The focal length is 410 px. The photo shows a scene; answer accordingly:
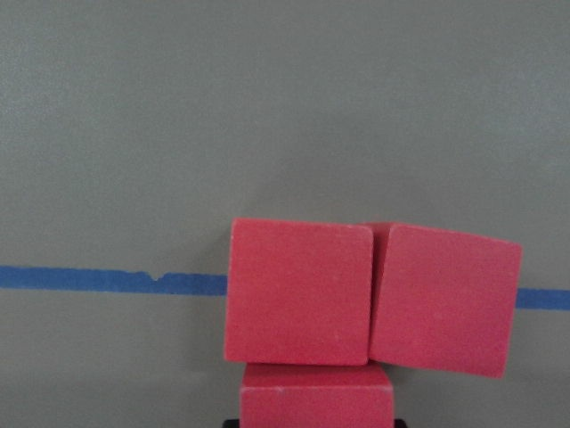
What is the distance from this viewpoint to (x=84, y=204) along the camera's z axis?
187mm

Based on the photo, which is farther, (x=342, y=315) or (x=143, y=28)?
(x=143, y=28)

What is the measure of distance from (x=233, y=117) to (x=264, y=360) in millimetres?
110

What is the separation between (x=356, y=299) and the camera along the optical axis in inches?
5.83

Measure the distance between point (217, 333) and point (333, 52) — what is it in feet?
0.474

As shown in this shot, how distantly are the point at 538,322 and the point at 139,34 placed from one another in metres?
0.238

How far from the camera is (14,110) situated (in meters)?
0.185

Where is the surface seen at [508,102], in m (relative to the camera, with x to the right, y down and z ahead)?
(0.113, -0.057, 0.208)

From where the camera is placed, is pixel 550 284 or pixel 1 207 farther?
pixel 550 284

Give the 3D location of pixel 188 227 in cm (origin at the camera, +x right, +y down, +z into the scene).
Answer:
(-4.5, 0.6, 19.2)

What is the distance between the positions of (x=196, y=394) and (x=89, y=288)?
69mm

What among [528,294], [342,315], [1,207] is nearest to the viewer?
[342,315]

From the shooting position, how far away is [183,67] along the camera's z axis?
7.60 inches

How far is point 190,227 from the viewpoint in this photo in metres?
0.192

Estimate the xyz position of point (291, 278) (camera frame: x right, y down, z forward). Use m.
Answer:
(0.002, 0.022, 0.147)

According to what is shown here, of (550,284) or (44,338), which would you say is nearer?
(44,338)

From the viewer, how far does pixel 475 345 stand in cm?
15.0

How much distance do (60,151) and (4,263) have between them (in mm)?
56

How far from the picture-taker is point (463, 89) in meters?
0.205

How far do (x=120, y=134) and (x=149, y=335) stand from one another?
0.305 ft

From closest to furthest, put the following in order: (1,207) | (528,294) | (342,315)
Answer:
(342,315) → (1,207) → (528,294)

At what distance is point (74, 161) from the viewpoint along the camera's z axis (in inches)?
7.38

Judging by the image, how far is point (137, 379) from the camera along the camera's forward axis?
0.616 feet
